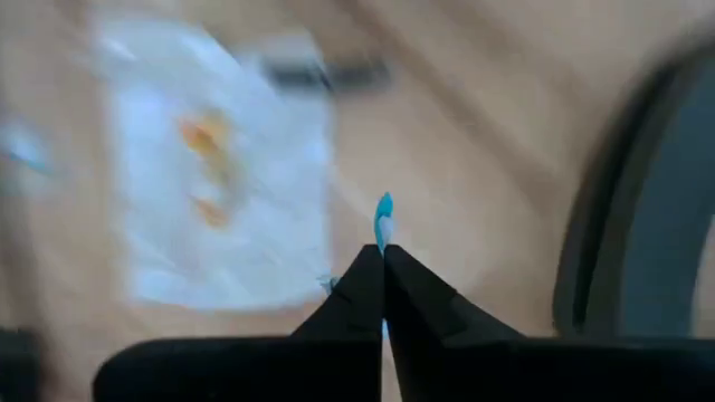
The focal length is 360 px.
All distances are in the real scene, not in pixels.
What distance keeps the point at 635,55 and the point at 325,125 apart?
17.3 centimetres

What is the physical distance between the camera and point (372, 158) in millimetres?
192

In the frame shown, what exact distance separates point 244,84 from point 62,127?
10.8 cm

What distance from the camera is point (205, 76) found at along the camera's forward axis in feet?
0.673

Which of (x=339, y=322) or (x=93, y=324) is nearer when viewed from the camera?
(x=339, y=322)

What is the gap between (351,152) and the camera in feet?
0.634

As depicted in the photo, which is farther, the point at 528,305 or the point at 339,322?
the point at 528,305

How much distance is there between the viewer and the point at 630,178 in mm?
171

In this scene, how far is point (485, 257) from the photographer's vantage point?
0.592ft

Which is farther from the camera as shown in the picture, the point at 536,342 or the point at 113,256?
the point at 113,256

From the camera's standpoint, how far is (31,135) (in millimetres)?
205

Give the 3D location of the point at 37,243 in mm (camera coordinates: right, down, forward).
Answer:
(-174, 24, 194)

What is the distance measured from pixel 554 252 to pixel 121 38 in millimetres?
271

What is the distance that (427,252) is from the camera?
0.182m

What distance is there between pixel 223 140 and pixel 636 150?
0.212m

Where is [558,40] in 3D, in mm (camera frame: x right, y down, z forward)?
(111, -88, 198)

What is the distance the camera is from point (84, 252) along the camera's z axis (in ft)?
0.629
